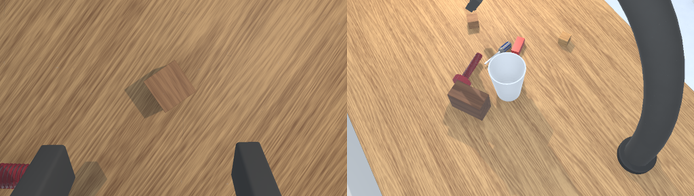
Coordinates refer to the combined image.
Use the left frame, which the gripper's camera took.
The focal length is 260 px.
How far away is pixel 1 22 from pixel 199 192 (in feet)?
0.769

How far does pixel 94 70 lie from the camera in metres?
0.232

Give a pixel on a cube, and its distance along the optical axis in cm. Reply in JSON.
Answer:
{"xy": [169, 86], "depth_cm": 20.7}

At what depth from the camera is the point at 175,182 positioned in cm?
24.2

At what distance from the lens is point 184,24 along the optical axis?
0.237 m

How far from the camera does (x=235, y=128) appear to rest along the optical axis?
0.801ft

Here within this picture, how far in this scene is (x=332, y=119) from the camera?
25.1cm

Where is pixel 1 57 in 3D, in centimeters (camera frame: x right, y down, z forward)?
(-15.0, -3.5, 22.6)

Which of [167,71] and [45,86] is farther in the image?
[45,86]

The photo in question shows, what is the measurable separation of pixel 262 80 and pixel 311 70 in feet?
0.165

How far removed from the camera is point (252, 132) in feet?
0.806

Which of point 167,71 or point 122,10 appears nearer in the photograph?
point 167,71

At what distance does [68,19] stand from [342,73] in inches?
10.44

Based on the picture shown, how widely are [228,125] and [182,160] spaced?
2.15 inches

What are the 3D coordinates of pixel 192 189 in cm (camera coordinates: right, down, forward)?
(1.8, 8.7, 24.3)

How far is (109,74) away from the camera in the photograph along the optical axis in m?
0.233

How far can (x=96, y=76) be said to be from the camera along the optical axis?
0.232 metres
